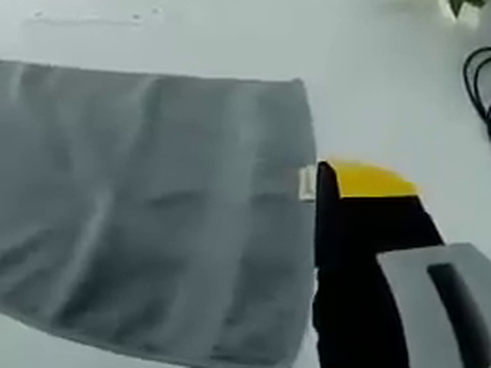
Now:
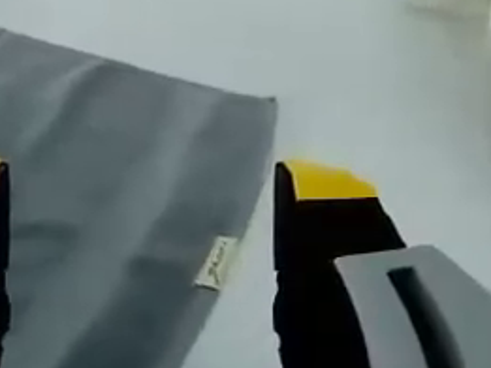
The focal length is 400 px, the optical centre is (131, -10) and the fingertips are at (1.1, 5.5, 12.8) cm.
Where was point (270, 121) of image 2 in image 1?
[303, 96]
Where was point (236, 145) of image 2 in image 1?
[285, 114]
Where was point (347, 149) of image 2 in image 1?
[359, 103]
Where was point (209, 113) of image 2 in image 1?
[258, 98]
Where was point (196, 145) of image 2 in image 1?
[258, 120]
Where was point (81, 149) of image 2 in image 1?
[173, 140]
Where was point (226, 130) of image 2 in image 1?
[274, 107]
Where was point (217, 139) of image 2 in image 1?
[270, 114]
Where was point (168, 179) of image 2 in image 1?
[248, 145]
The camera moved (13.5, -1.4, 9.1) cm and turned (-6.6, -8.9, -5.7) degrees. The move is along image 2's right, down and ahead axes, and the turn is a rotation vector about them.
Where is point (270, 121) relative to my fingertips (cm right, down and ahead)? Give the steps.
In image 1: (303, 96)
Lens distortion: too large to triangulate
Depth ≈ 30.9 cm
Right of the camera ≈ 11.8 cm
Down from the camera ≈ 11.1 cm
Offset = (right, down, depth) - fingertips = (11.8, 11.1, 30.9) - (1.1, 5.5, 12.8) = (10.7, 5.6, 18.1) cm
Would closing now pinch that exact spot? no
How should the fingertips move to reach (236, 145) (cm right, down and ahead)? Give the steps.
In image 1: (285, 114)
Lens distortion: too large to triangulate
Depth ≈ 29.4 cm
Right of the camera ≈ 8.4 cm
Down from the camera ≈ 12.4 cm
Offset = (right, down, depth) - fingertips = (8.4, 12.4, 29.4) - (1.1, 5.5, 12.8) = (7.3, 6.9, 16.6) cm
Would closing now pinch that exact spot? no
